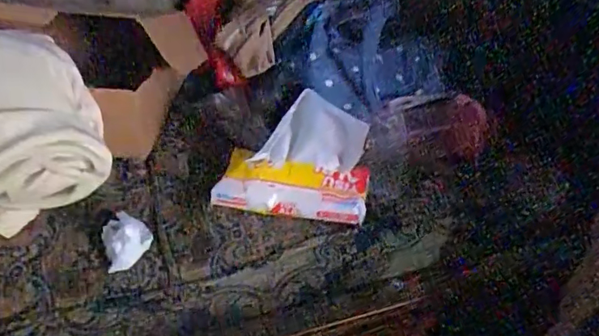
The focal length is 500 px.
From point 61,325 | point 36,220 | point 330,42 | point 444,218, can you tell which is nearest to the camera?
point 61,325

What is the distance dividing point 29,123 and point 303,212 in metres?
0.298

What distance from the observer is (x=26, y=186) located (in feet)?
1.679

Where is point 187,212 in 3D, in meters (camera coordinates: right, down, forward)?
(-0.130, 0.051, 0.577)

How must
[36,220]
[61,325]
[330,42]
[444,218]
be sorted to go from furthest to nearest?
1. [330,42]
2. [444,218]
3. [36,220]
4. [61,325]

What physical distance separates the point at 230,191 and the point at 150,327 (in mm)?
168

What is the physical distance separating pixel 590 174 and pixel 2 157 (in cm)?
62.2

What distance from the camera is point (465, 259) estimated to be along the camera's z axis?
0.573 metres

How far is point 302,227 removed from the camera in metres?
0.570

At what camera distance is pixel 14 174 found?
0.498 meters

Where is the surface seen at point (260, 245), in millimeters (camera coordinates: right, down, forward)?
(-44, 86, 558)

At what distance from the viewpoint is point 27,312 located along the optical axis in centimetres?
46.7

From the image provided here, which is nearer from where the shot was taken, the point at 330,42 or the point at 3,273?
the point at 3,273

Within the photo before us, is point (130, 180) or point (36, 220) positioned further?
point (130, 180)

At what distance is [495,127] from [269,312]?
35.9 centimetres

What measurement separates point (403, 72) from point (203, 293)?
0.420m

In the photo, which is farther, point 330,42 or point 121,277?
point 330,42

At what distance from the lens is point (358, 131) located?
594mm

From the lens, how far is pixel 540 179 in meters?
0.584

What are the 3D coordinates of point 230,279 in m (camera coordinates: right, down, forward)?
(-0.073, 0.117, 0.526)

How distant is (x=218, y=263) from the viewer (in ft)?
1.765

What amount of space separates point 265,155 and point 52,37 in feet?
0.872

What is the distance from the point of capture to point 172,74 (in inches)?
25.99
